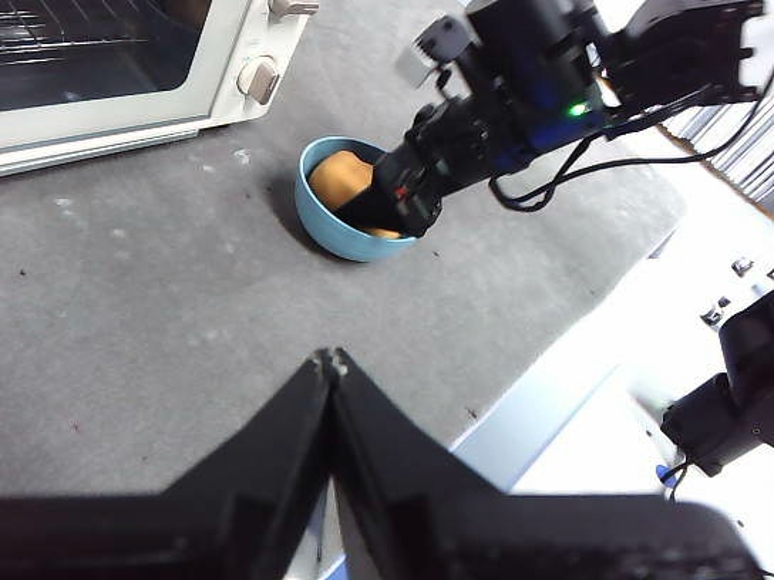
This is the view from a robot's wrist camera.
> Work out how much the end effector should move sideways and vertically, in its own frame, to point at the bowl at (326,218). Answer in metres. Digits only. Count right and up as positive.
[-0.003, -0.086]
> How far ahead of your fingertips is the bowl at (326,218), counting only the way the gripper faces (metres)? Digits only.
0.363
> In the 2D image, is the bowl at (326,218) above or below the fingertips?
above
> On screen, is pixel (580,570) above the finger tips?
no
